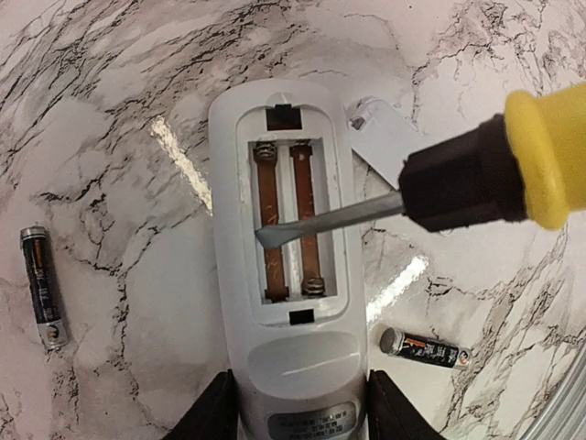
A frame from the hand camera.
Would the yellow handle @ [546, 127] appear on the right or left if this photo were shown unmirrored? right
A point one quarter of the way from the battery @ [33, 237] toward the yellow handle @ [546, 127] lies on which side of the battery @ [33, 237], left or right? right
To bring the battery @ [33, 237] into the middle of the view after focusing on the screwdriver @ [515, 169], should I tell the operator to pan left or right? left
